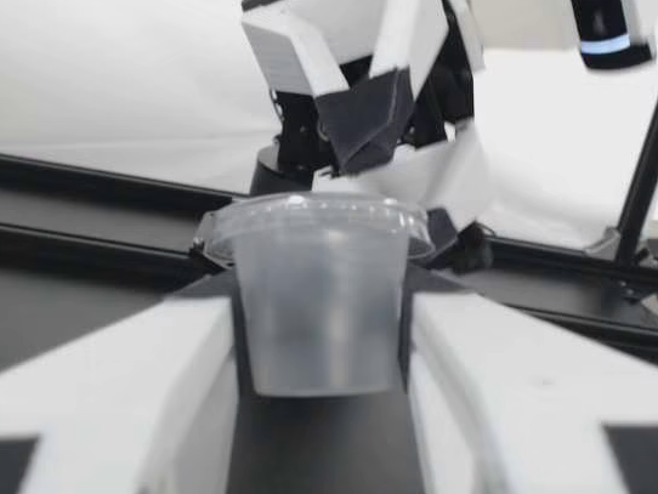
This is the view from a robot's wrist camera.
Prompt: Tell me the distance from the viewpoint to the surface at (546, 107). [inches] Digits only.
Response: 31.8

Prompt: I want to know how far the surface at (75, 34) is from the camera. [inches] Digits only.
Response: 32.2

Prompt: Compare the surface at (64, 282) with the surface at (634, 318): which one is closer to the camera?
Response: surface at (64, 282)

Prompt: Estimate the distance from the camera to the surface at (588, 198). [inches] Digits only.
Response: 32.4

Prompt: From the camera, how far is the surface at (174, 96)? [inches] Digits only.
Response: 34.4

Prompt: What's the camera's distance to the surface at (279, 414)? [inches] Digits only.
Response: 17.0

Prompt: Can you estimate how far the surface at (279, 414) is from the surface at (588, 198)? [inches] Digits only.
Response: 20.3

